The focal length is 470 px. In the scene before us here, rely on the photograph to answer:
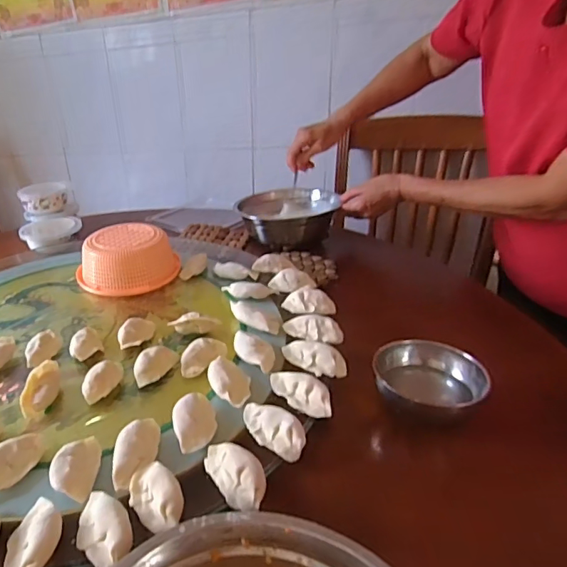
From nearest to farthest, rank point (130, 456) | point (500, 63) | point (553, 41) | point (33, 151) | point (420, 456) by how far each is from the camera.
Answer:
point (130, 456), point (420, 456), point (553, 41), point (500, 63), point (33, 151)

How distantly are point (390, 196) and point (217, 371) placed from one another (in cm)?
53.2

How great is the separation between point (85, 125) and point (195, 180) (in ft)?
1.25

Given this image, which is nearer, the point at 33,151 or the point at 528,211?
the point at 528,211

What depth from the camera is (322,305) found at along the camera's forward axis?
66.5 cm

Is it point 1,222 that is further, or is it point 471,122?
point 1,222

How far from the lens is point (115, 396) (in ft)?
1.63

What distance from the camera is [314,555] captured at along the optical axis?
351mm

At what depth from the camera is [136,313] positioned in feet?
2.14

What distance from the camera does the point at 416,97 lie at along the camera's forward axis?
1.18m

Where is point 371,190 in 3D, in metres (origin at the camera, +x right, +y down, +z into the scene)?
(0.144, -0.165, 0.919)

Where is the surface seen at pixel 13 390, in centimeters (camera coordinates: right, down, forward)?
(-31.6, 12.6, 49.6)

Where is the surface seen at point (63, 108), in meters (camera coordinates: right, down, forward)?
(-0.674, -0.536, 1.350)

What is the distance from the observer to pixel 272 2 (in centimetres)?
120.4

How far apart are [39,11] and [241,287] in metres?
1.14

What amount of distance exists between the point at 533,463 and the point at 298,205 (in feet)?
2.19

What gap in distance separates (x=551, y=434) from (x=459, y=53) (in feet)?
2.23

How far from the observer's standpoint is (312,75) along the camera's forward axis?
128.4cm

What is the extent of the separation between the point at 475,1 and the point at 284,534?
883mm

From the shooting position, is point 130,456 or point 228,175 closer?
point 130,456

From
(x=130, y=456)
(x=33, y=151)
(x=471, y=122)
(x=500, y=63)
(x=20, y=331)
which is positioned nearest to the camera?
(x=130, y=456)

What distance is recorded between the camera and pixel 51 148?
1394 mm

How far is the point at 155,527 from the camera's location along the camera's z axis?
1.181 ft
